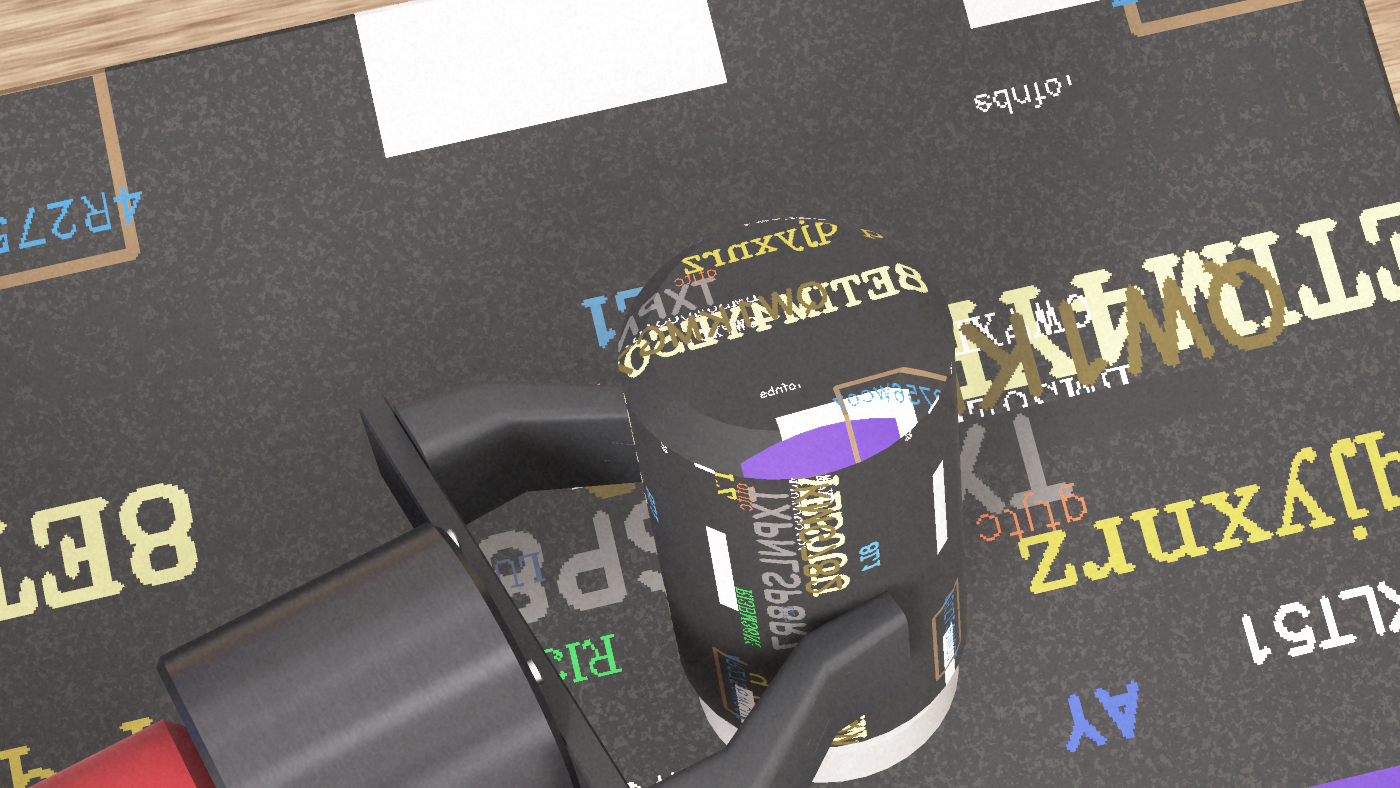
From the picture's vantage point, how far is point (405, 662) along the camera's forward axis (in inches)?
18.10

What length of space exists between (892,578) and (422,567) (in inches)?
3.38

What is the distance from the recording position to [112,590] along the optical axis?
0.611 meters

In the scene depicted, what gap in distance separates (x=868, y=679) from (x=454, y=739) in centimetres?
7.8

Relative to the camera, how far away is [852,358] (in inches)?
17.92

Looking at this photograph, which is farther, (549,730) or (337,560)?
(337,560)

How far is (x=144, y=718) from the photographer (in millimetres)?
605

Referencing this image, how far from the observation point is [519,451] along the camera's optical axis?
0.522 metres

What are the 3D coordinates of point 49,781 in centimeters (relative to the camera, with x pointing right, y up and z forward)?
(-11.7, -7.0, 46.9)

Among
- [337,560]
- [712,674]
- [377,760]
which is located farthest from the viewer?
[337,560]

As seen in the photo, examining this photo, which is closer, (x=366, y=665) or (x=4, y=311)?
(x=366, y=665)

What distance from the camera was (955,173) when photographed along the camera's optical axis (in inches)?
25.04

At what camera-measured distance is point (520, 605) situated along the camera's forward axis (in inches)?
24.06

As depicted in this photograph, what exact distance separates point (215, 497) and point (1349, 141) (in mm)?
287

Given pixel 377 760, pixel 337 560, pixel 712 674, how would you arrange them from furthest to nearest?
pixel 337 560, pixel 712 674, pixel 377 760

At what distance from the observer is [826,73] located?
642 millimetres

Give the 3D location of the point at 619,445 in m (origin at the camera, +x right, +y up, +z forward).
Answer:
(-0.016, -0.010, 0.520)

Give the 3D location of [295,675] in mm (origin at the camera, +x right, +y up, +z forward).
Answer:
(-71, -49, 459)

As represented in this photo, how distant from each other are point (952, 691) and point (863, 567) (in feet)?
0.256

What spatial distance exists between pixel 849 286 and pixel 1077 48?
201 millimetres

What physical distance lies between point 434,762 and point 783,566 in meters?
0.071

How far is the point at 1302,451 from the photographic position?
621 mm
